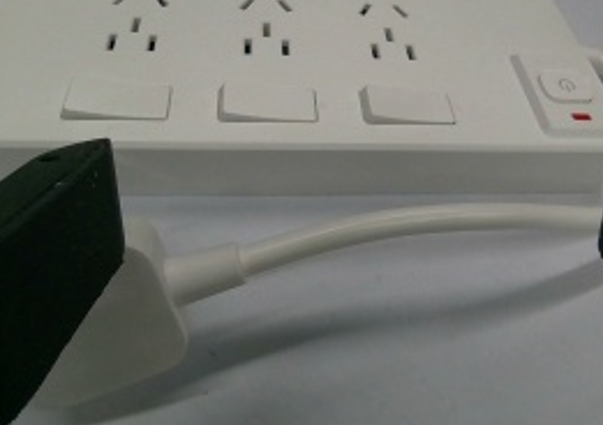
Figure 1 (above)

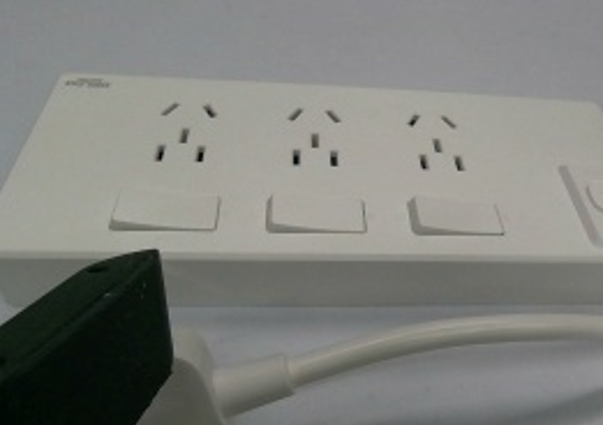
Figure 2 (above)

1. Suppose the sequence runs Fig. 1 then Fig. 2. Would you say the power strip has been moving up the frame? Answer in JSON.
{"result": "no"}
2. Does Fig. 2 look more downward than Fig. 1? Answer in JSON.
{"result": "no"}
